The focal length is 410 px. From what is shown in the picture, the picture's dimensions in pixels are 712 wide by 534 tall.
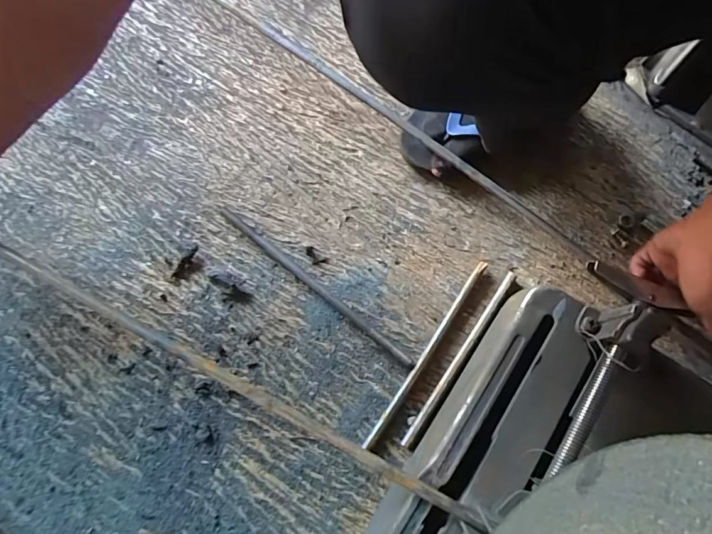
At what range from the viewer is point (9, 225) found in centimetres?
54.4

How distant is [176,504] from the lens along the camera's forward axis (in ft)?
1.474

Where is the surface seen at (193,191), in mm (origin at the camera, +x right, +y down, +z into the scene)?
(-204, -95, 546)

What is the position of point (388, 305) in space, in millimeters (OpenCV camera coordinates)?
(41, 46, 493)

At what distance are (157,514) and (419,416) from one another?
28.9 cm

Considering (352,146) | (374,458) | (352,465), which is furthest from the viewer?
(352,146)

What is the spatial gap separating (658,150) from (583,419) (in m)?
0.411

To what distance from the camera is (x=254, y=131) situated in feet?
1.873

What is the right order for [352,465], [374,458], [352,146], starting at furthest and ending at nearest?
[352,146]
[352,465]
[374,458]

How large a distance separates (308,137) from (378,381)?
1.079 feet

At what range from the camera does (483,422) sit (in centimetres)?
38.7

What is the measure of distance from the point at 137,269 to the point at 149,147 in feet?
0.537

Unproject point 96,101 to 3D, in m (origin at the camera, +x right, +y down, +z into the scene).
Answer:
(-0.343, -0.221, 0.585)

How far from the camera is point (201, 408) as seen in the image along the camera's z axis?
1.551ft

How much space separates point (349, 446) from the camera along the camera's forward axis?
0.363 metres

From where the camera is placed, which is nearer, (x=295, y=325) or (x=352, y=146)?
(x=295, y=325)

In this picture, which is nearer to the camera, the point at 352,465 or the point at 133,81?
the point at 352,465

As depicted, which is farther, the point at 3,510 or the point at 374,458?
the point at 3,510

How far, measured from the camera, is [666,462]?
159mm

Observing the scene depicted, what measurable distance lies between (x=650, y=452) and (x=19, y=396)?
59.5 centimetres

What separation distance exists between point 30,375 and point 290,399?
0.293 meters

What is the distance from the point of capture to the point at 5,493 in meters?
0.464

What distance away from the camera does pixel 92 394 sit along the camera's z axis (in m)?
0.486
